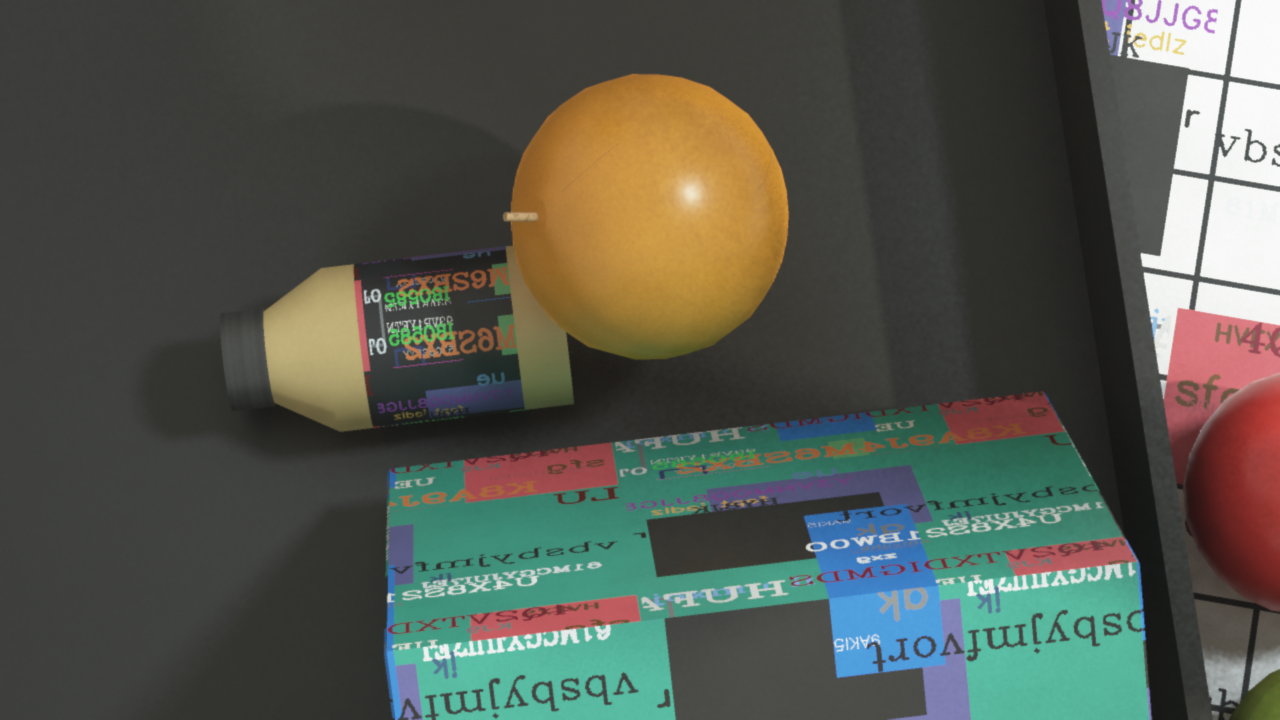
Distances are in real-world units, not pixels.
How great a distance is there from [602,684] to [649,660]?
0.014 meters

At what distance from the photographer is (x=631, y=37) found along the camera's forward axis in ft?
4.139

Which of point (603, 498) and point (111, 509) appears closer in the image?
point (603, 498)

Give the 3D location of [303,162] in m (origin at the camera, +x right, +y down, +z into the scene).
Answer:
(-0.106, -0.062, 1.253)

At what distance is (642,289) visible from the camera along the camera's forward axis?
1.132 meters

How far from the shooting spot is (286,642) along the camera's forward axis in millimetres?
1217

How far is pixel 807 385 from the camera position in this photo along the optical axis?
123.5 cm

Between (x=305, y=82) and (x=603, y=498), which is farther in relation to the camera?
(x=305, y=82)

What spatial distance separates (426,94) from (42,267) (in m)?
0.132

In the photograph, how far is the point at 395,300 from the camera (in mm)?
1191

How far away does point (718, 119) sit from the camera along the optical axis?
114.2cm

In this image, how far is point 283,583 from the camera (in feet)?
4.007

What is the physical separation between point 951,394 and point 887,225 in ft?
0.189

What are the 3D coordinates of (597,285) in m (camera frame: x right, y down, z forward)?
(-0.012, -0.021, 1.134)

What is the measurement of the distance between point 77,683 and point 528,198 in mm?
211

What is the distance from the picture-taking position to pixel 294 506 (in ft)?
4.025

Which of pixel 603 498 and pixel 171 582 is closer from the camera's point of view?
pixel 603 498
